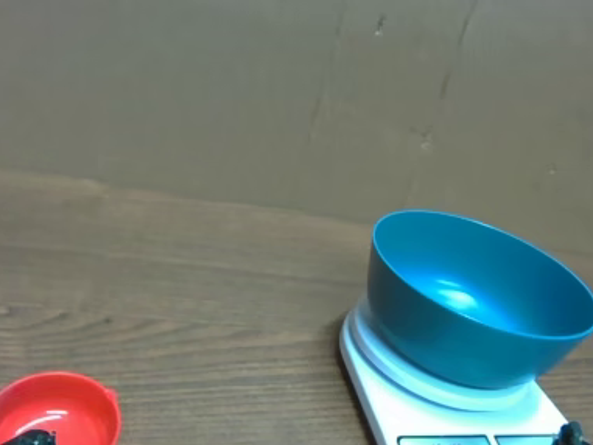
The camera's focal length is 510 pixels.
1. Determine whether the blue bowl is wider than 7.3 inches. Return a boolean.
false
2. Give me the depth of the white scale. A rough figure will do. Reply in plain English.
About 13 inches.
